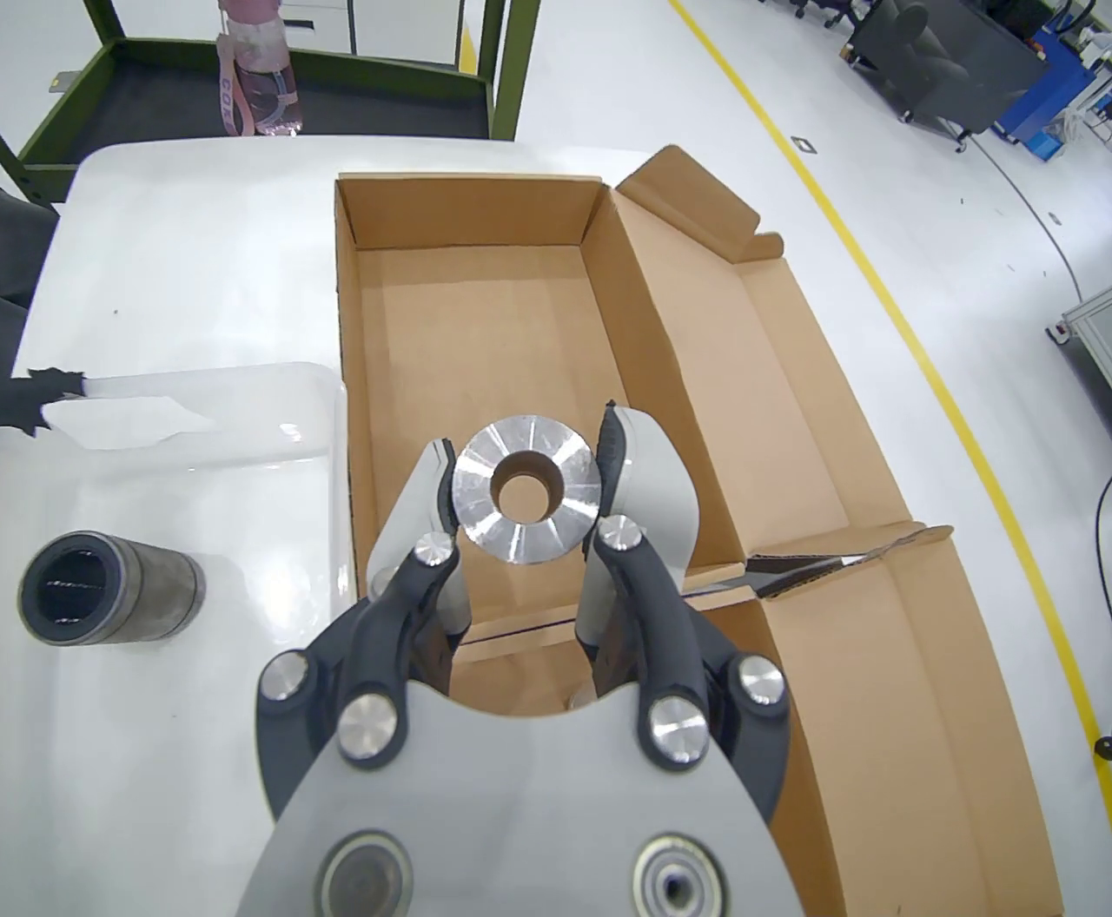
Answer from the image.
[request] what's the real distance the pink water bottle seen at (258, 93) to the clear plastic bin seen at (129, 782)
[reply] 33.2 inches
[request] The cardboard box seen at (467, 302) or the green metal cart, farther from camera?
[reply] the green metal cart
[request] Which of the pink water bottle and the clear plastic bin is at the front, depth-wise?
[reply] the clear plastic bin
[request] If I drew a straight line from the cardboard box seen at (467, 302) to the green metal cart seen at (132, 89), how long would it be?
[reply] 32.2 inches
